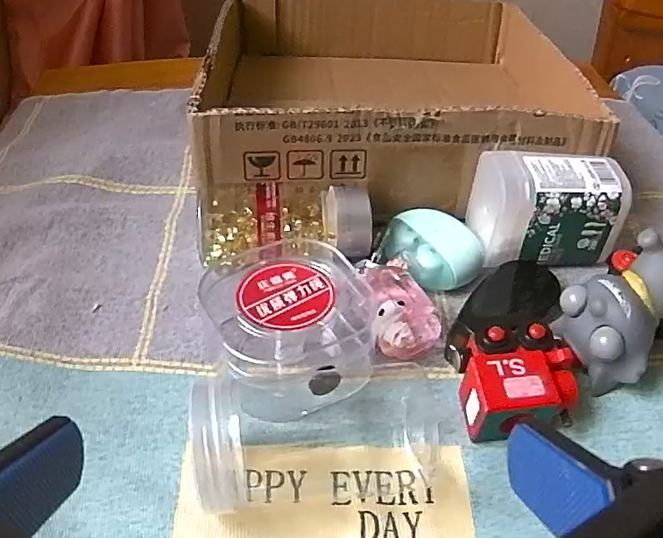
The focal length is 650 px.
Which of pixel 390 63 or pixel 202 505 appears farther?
pixel 390 63

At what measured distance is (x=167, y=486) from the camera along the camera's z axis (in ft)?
0.828

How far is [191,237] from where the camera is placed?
377 mm

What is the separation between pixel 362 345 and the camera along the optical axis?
0.290 metres

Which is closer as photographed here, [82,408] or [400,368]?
[82,408]

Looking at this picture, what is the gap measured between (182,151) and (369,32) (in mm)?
214

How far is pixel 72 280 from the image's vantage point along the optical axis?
34.1 centimetres

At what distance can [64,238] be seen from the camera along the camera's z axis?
0.367 meters

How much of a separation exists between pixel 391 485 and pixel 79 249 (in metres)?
0.225

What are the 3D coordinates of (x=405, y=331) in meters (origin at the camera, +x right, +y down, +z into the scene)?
(0.035, 0.029, 0.302)

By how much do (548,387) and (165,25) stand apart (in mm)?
787

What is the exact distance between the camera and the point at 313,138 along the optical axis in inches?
13.70

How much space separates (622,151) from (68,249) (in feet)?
1.359

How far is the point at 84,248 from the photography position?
0.362 meters

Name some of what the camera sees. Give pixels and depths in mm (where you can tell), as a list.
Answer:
- capsule bottle (268, 215): 331 mm
- open cardboard box (391, 118): 343 mm
- mint case (432, 246): 347 mm
- cloth-covered table (40, 241): 363 mm
- pink charm (405, 319): 304 mm
- clear jar (313, 459)

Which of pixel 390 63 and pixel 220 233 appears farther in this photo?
pixel 390 63

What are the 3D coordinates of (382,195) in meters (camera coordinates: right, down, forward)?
(0.029, -0.042, 0.375)

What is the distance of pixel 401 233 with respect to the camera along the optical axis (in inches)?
14.06
